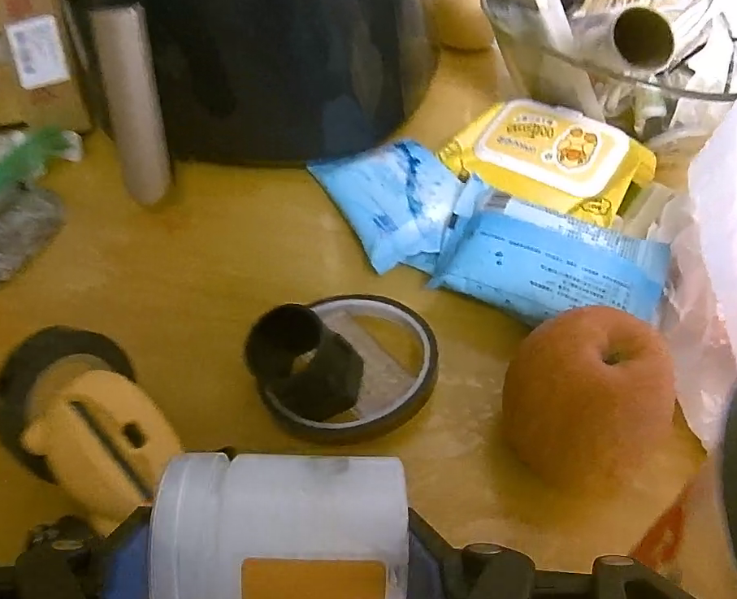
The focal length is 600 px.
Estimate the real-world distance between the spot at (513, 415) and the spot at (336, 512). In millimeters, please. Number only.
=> 167
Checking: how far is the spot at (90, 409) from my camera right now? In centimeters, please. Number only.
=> 23.5
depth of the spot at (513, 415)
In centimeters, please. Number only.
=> 26.6
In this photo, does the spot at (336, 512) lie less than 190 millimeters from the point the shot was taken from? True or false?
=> True
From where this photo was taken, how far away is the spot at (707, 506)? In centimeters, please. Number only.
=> 12.1
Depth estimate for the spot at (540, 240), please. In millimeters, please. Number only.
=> 321
